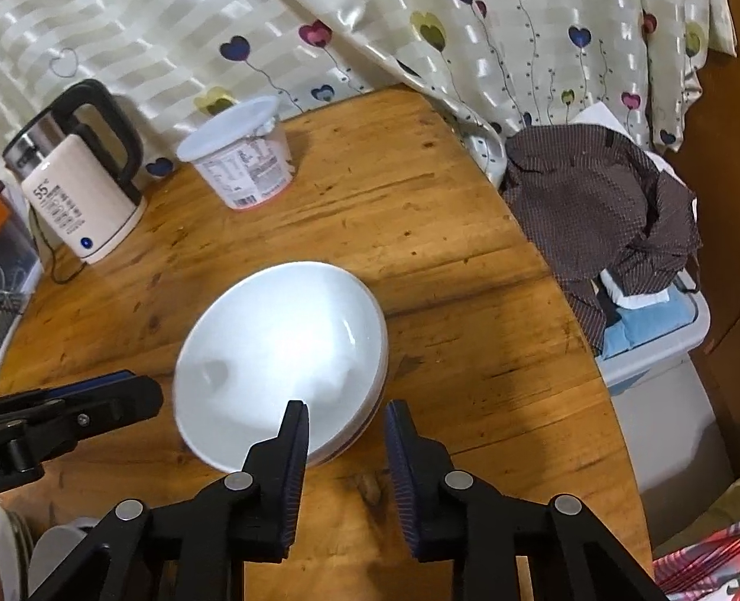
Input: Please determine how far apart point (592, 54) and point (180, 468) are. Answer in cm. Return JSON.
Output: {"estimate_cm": 85.0}
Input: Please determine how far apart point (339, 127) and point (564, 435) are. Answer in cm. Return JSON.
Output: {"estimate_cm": 42.1}
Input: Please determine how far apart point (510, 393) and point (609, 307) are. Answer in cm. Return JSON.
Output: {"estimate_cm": 44.8}
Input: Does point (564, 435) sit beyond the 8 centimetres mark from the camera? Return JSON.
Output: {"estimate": true}
